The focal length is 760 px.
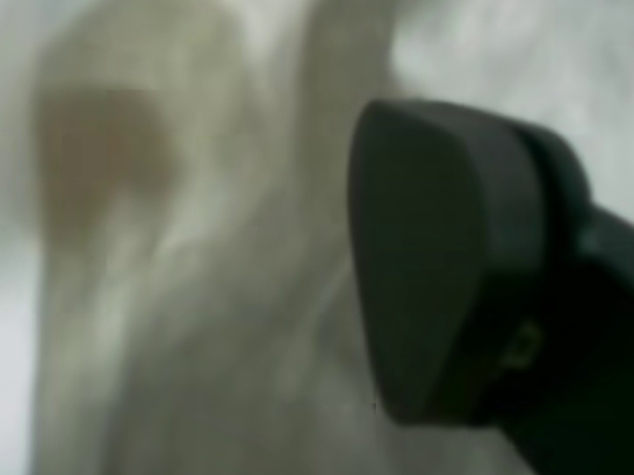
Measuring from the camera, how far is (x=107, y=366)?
0.616ft

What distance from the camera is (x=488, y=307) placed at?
3.12 inches

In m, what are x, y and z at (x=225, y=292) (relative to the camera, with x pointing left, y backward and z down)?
(0.023, -0.189, 0.013)

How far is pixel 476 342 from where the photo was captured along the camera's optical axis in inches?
3.22

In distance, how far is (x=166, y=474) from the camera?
189 mm

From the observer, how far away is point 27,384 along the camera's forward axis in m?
0.184

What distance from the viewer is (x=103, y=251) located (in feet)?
0.608

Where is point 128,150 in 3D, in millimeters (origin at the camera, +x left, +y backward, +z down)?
(46, -181, -21)

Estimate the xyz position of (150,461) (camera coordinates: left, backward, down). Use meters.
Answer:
(0.042, -0.189, 0.056)

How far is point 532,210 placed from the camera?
0.260 ft

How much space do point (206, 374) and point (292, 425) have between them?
0.023m

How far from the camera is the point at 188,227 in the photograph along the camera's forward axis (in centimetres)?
18.8

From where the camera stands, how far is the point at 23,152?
6.98 inches
